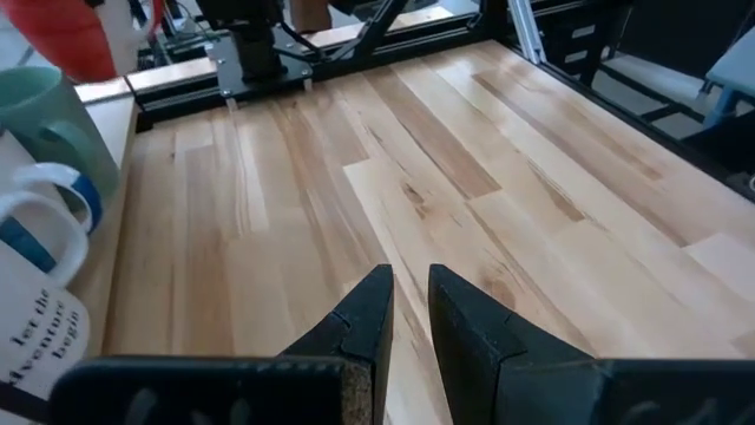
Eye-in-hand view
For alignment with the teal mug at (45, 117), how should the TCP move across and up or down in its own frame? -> left: 9.9 inches and up: 1.1 inches
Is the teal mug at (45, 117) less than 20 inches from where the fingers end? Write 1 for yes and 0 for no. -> 1
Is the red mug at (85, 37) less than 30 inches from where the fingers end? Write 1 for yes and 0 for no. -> 1
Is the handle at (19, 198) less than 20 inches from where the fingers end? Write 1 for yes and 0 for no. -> 1
